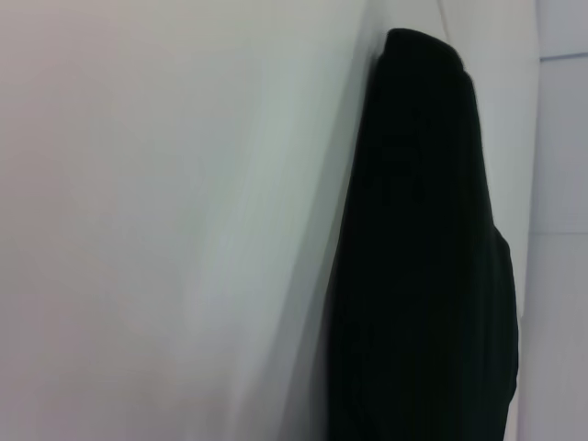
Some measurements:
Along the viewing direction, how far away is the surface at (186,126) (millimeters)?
~156 millimeters.
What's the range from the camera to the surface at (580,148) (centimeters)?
~104.4 centimeters.
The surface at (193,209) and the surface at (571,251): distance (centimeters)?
~95.5 centimeters.
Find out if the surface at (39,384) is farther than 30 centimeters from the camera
Nope.
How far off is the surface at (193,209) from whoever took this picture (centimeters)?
~15.9 centimeters.
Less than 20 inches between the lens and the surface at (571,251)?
Nope.
